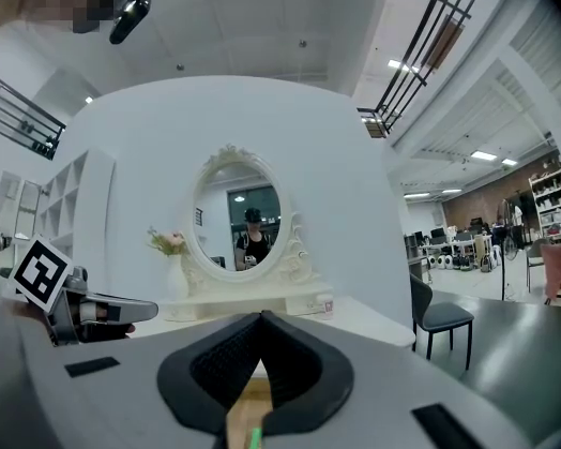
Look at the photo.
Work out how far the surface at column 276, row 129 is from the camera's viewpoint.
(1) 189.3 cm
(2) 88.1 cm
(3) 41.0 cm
(2)
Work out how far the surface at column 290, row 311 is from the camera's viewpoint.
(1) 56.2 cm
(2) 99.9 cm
(1)
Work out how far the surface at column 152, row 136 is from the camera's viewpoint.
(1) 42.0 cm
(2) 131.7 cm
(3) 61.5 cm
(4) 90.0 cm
(4)
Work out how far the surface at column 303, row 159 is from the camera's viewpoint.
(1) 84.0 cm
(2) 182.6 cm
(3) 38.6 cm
(1)
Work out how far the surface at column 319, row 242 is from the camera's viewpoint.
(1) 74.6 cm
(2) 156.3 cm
(1)
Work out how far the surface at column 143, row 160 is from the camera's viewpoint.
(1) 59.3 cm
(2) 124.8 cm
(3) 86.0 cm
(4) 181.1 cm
(3)
